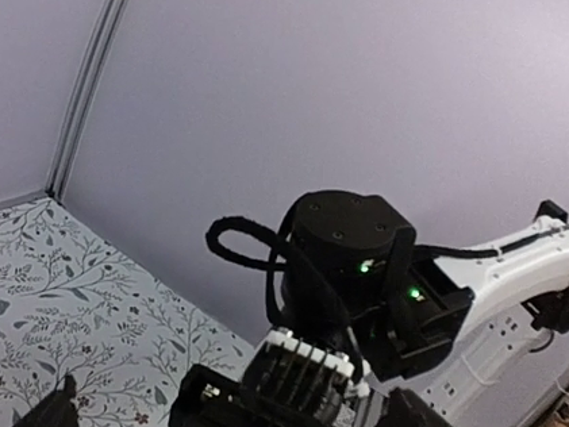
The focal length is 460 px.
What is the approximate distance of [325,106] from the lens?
0.694 meters

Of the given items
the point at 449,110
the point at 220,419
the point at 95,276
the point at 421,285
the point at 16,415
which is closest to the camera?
the point at 220,419

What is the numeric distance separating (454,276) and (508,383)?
52.2 centimetres

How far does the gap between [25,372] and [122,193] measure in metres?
0.433

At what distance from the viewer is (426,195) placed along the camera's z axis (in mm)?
678

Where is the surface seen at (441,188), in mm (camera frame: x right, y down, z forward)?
(237, -35, 670)

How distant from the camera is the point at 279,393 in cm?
15.4

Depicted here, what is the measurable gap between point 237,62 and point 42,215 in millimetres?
451

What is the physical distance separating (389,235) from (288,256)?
5.5cm

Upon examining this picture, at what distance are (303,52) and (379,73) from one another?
122 mm

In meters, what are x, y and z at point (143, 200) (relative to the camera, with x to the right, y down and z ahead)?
(-0.262, -0.023, 0.833)

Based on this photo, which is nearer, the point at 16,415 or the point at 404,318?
the point at 404,318

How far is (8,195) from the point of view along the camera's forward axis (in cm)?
77.4

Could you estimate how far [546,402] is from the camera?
678mm

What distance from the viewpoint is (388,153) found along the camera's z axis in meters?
0.681

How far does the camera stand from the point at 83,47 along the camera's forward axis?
2.463ft

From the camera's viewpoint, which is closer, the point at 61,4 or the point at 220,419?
the point at 220,419

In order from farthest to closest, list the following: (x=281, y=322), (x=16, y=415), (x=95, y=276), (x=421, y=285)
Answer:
1. (x=95, y=276)
2. (x=16, y=415)
3. (x=421, y=285)
4. (x=281, y=322)

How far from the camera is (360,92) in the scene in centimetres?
67.2

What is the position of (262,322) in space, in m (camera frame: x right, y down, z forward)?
(-0.036, 0.194, 0.807)

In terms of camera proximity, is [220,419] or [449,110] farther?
[449,110]

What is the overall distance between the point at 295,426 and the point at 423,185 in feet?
1.770

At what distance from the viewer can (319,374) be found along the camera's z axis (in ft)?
0.519
